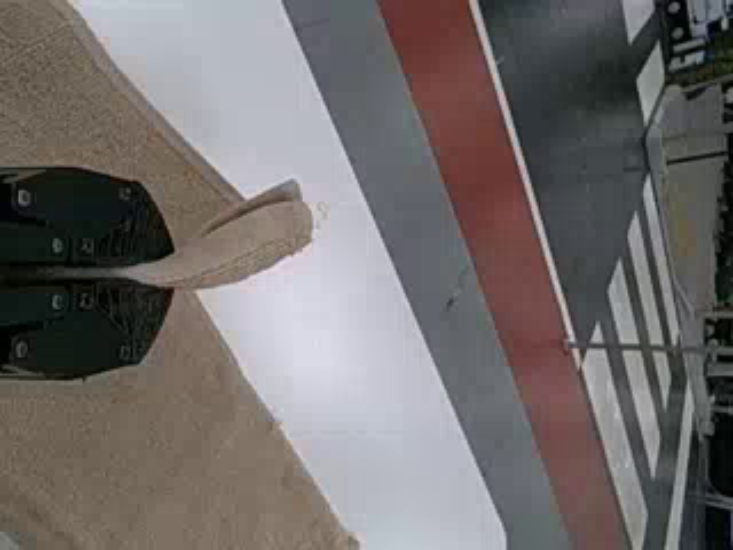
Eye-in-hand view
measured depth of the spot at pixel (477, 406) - 246cm.
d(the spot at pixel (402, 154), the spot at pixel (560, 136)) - 197cm.
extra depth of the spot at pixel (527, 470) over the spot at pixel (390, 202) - 82cm.
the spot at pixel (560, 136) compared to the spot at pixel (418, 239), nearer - The spot at pixel (418, 239).
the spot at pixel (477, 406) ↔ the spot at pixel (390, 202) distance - 113cm.
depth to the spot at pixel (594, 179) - 407cm.
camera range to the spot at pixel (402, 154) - 208cm.
